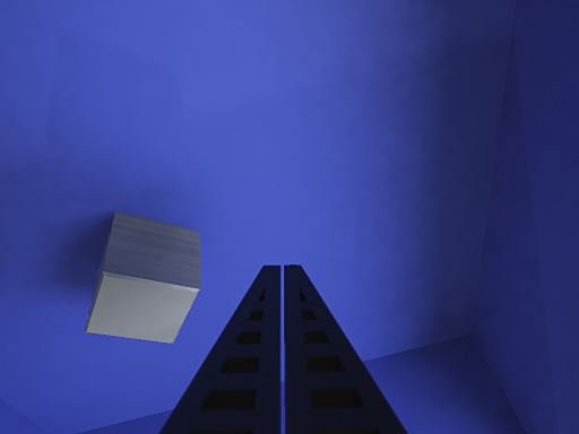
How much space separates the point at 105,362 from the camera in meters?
0.213

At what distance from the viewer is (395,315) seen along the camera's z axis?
0.738 ft

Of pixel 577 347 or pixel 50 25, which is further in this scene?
pixel 577 347

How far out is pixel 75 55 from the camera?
12.2 centimetres

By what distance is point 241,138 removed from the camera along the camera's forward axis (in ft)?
0.480

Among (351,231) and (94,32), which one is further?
(351,231)

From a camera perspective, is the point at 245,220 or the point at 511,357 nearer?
the point at 245,220

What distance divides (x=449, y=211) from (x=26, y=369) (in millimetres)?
203

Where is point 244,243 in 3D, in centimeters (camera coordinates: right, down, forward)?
(-1.8, 1.1, 17.7)

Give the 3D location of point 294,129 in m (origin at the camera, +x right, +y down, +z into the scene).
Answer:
(0.002, -0.029, 0.147)

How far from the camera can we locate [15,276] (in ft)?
0.556

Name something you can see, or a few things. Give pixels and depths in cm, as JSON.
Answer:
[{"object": "bin", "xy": [307, 170], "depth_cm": 15.9}, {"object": "block", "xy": [145, 279], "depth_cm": 13.9}]

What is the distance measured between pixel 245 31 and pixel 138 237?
0.249ft

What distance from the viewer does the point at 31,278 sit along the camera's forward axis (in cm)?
17.1

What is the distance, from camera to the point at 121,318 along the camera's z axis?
14.8cm

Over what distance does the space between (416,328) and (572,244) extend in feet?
0.377

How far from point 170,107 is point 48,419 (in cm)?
19.7

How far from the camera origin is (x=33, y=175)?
0.143 m
